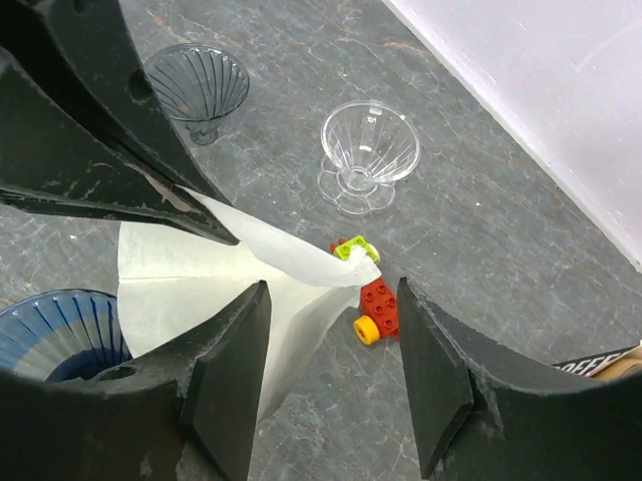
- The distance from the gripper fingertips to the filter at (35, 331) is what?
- Close to 172mm.
